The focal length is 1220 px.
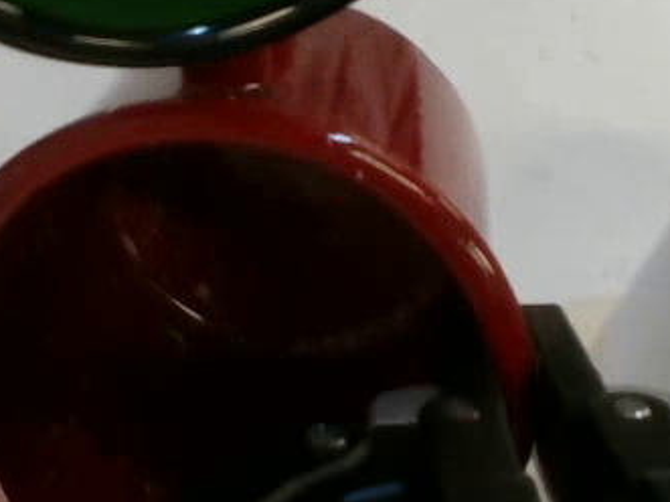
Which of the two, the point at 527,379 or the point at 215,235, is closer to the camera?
the point at 527,379

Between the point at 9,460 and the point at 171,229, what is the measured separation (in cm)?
5.5

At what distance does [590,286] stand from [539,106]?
78 millimetres

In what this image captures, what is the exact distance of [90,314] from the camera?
0.717ft

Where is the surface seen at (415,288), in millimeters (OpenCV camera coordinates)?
(15, 7, 233)

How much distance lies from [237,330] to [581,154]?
0.719ft

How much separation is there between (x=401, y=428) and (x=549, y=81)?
1.058 ft

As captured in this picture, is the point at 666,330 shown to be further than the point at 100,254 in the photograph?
Yes

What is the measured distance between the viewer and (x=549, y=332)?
0.561 ft

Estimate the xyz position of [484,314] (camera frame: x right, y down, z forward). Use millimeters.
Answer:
(20, 8, 164)

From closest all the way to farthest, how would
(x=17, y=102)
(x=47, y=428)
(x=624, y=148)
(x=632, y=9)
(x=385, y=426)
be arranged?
(x=385, y=426)
(x=47, y=428)
(x=17, y=102)
(x=624, y=148)
(x=632, y=9)

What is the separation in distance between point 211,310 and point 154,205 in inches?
1.03

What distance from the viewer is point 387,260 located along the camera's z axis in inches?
9.18

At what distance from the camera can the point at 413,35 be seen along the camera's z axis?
0.448 m

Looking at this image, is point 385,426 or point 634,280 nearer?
point 385,426

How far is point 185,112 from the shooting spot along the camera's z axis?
6.26 inches

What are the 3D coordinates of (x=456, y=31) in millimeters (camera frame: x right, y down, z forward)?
(45, -82, 454)

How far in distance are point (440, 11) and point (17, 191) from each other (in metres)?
0.317

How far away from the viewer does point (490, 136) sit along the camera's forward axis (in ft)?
1.390

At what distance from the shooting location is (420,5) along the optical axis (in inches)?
18.12

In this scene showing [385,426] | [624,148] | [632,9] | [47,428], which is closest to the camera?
[385,426]

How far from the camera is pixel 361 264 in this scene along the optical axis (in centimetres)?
23.4

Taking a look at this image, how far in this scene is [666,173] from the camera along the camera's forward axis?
430 millimetres
